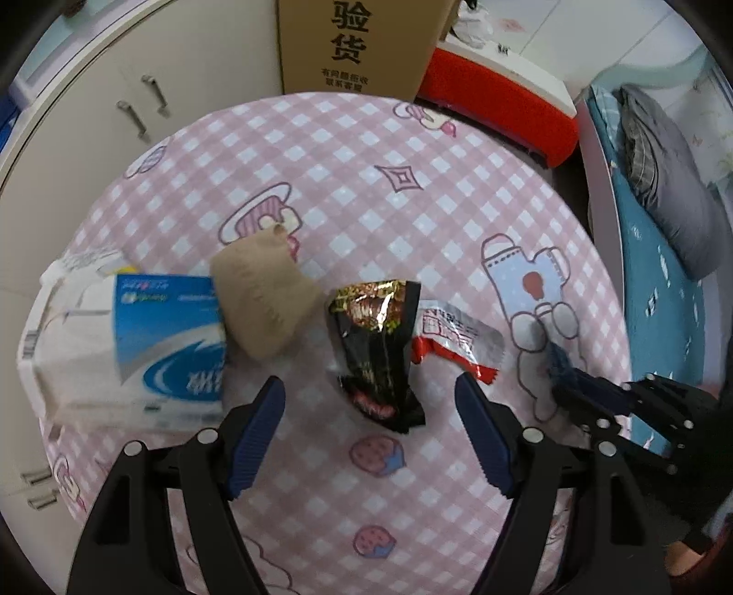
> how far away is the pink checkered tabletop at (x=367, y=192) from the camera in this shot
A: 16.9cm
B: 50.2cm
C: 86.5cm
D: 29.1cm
A: 16.9cm
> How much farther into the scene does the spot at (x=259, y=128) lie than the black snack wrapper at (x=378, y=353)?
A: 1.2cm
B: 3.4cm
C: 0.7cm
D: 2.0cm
B: 3.4cm
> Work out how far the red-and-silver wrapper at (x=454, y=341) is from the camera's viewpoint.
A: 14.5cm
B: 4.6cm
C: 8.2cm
A: 14.5cm
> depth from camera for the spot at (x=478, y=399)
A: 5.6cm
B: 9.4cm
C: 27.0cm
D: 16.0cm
B: 9.4cm
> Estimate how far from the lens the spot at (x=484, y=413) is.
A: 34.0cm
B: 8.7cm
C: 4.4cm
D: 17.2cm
B: 8.7cm
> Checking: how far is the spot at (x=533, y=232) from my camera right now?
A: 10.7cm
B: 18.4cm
B: 18.4cm
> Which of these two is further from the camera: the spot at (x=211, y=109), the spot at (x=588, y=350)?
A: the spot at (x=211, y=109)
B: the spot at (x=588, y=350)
A: the spot at (x=211, y=109)
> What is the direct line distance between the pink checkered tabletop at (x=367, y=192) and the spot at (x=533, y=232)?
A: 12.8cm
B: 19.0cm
A: 12.8cm
